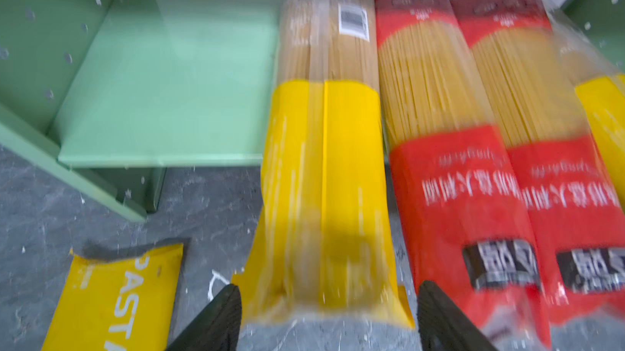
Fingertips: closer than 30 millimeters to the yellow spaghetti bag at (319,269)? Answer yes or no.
Yes
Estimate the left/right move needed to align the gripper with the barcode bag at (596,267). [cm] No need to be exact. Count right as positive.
14
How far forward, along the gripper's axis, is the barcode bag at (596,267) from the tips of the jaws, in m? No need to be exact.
0.03
